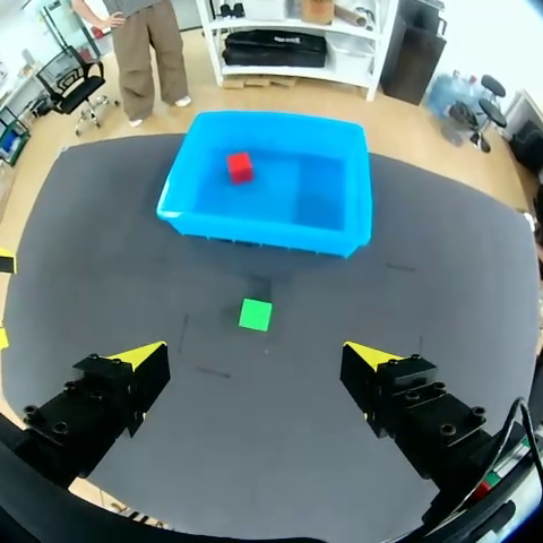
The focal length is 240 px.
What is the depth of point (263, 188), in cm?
31.5
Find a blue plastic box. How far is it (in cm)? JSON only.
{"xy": [307, 198], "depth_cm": 30.7}
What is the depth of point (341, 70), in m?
1.14
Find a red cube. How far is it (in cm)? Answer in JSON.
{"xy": [239, 163], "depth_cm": 29.3}
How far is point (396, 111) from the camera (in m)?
1.24
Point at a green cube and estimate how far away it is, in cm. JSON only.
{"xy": [255, 311], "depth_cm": 24.8}
